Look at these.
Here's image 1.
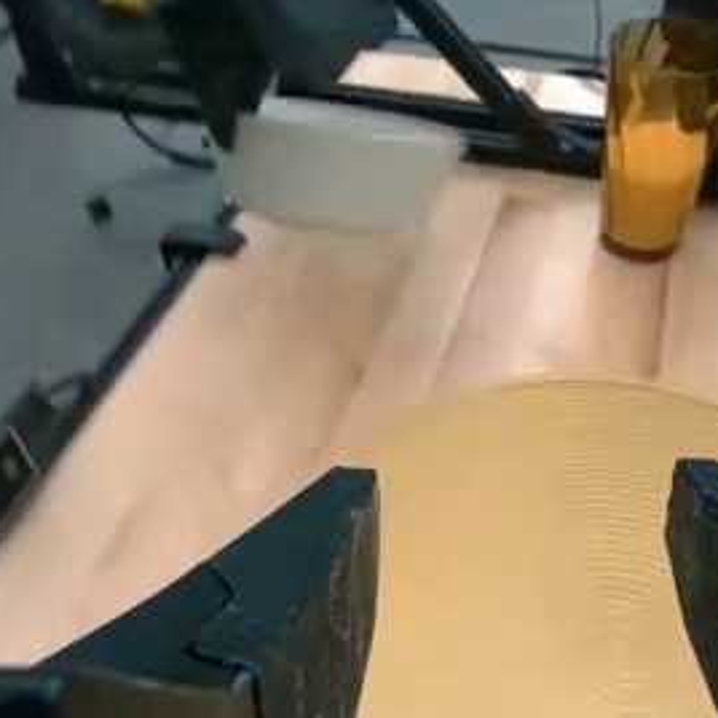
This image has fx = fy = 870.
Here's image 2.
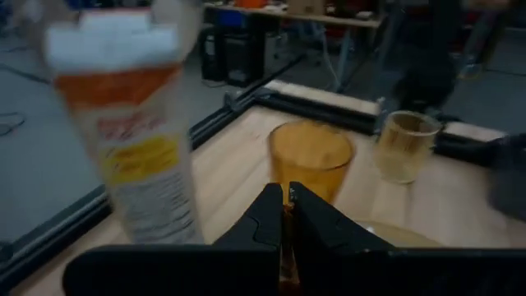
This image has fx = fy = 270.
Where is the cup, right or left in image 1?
Right.
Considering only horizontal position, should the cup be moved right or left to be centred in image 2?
Left.
